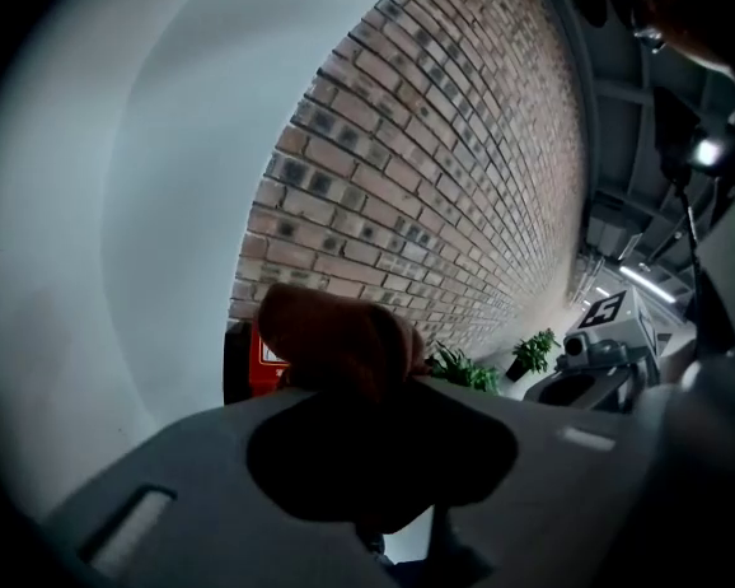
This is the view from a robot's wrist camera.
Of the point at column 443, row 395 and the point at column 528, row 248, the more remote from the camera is the point at column 528, row 248.
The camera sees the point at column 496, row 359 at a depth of 245.9 centimeters.
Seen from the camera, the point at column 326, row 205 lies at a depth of 41.9 centimeters.
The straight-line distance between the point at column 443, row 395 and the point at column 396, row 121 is 54.6 centimeters.
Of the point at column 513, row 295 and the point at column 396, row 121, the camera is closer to the point at column 396, row 121.
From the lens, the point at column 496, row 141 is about 50.1 centimeters away.
